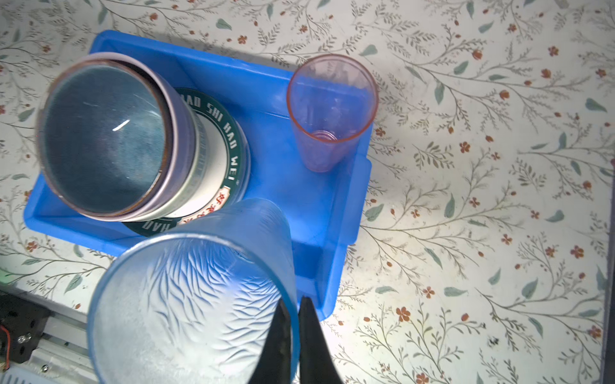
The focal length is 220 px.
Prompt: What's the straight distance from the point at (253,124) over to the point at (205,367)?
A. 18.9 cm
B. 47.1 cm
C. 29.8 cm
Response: C

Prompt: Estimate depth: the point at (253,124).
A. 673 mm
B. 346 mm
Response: B

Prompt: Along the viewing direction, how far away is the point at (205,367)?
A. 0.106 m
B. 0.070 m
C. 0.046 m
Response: A

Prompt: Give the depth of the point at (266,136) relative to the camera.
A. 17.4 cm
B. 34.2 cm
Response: B

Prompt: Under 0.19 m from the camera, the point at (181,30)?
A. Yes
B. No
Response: B

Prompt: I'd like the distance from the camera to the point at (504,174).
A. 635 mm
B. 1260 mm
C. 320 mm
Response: C

